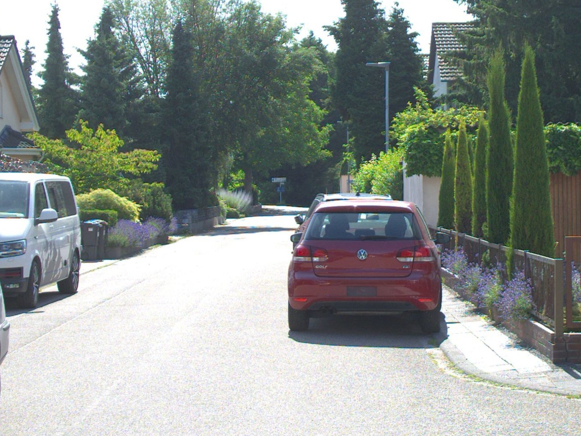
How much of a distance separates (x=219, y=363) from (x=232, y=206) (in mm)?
62427

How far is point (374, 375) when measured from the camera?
12.7 m

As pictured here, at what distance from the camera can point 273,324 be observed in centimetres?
1737

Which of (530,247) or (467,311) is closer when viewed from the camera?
(530,247)

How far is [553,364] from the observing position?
1318 centimetres

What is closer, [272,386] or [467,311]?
[272,386]

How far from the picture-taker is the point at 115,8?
6111 cm

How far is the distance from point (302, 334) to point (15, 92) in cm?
3339

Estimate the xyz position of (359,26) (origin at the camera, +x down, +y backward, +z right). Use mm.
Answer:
(-8829, -68059, 3208)

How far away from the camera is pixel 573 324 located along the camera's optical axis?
1302cm

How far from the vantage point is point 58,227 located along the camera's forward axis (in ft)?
70.6

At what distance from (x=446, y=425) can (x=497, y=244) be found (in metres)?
8.51

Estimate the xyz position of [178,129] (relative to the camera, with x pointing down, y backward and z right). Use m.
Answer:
(-3.73, -61.94, -4.74)

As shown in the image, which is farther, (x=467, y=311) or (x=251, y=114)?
(x=251, y=114)

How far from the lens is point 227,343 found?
50.3 feet

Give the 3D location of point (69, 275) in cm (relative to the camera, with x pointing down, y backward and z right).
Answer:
(87, -2232, -336)

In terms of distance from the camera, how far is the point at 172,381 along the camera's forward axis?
39.9ft

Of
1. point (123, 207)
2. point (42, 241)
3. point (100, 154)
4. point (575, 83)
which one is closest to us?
point (42, 241)

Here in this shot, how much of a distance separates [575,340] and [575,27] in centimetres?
3963

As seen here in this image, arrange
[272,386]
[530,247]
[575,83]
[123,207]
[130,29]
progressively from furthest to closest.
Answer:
[130,29], [575,83], [123,207], [530,247], [272,386]

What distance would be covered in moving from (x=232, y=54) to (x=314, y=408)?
54.4 meters

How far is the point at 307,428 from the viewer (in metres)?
9.84

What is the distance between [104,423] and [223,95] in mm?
55327
